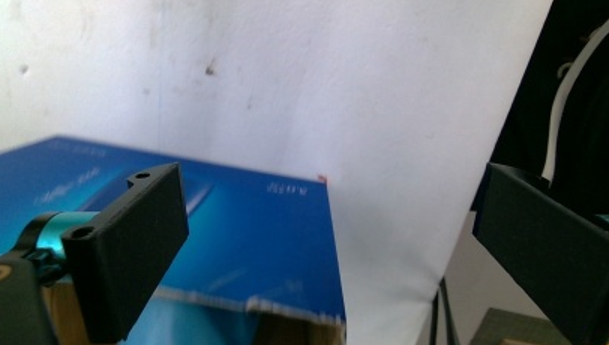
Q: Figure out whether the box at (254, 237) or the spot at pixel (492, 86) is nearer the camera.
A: box at (254, 237)
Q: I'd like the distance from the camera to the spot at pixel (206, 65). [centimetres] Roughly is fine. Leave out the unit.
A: 27
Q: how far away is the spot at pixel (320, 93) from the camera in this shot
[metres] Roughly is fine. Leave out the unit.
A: 0.28
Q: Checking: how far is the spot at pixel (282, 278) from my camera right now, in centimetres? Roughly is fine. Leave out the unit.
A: 17
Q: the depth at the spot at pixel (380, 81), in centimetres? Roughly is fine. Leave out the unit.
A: 27
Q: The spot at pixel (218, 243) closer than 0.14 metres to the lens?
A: no
